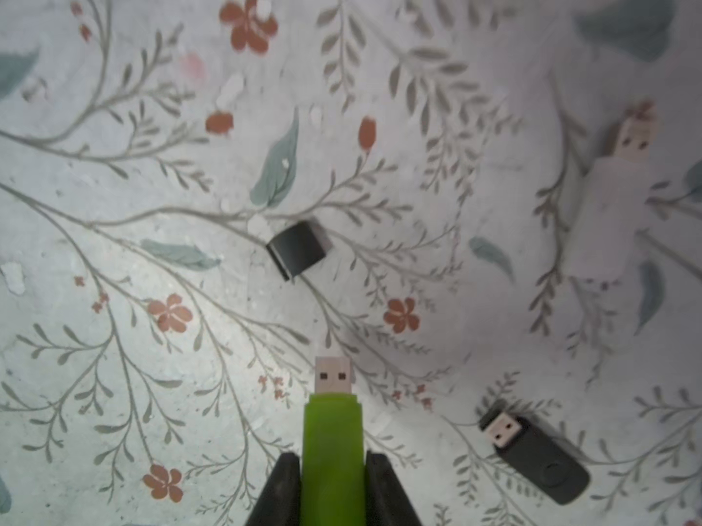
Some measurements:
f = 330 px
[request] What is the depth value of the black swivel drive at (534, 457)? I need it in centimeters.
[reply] around 13.6 cm
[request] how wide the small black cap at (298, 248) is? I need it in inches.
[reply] around 0.7 in
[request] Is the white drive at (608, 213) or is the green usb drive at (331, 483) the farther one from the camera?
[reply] the white drive
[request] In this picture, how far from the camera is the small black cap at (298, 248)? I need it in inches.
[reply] around 4.5 in
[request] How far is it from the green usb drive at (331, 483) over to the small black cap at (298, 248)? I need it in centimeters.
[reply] around 6.7 cm
